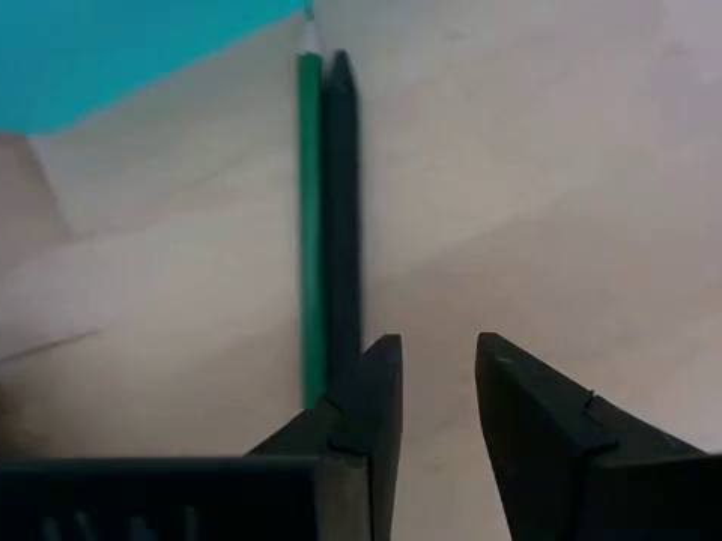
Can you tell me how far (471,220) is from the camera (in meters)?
0.143

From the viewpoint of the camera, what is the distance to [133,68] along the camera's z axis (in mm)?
134

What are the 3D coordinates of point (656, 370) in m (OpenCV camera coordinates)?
(0.092, 0.031, 0.144)

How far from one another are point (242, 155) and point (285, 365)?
62mm

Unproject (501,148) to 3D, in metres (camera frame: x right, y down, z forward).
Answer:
(0.042, -0.036, 0.142)

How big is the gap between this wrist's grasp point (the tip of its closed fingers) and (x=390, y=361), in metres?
0.023

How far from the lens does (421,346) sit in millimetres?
144

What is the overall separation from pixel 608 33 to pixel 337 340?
12.1 centimetres

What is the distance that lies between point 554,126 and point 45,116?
14.3 centimetres

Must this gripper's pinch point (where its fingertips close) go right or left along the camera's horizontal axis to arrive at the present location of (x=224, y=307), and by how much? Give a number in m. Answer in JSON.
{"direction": "left", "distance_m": 0.056}

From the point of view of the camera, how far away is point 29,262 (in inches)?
5.68

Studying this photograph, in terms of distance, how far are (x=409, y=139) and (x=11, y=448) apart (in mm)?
147

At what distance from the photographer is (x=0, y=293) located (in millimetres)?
145

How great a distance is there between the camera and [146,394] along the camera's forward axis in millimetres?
146

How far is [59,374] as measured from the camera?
0.146m

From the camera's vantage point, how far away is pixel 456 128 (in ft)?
0.465

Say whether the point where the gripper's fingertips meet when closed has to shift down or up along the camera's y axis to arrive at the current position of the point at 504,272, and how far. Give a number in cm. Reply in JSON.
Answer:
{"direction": "up", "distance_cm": 2.0}

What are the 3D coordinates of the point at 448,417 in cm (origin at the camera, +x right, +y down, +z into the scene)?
(2.7, 4.4, 14.5)

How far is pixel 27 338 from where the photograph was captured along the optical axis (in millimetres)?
145

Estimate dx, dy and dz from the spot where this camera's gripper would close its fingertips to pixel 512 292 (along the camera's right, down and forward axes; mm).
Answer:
(29, -14, 35)

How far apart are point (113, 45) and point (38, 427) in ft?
0.357

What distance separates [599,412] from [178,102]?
5.24 inches
